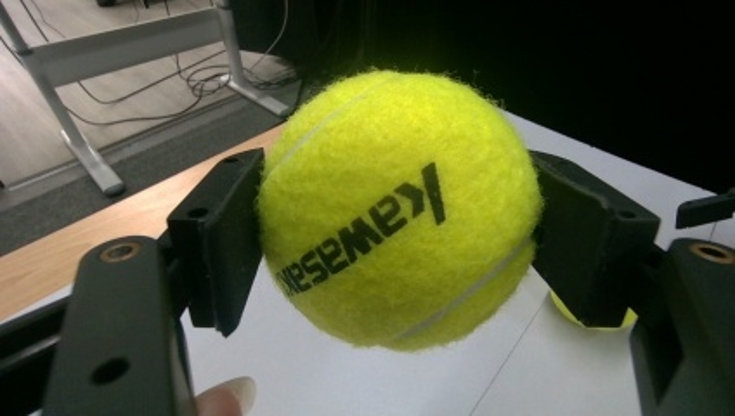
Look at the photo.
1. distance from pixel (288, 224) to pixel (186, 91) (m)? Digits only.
2.18
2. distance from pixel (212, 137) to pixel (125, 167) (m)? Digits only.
0.36
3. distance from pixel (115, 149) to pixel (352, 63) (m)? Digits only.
1.07
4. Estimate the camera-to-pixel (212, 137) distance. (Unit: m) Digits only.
1.65
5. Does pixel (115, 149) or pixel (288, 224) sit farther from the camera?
pixel (115, 149)
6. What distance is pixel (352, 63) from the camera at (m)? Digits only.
1.69
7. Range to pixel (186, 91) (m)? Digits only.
1.96
